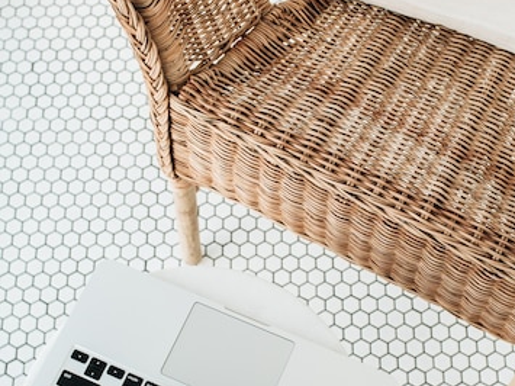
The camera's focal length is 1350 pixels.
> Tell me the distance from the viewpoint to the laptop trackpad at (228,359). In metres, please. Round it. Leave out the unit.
1.3
